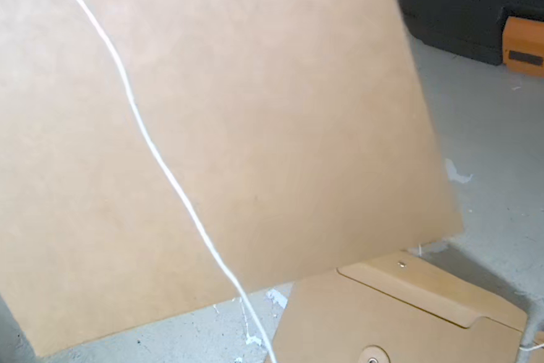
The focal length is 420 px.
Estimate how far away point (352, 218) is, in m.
0.13
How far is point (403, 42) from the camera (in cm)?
11.3
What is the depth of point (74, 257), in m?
0.15
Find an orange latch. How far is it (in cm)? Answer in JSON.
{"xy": [528, 38], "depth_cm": 31.8}
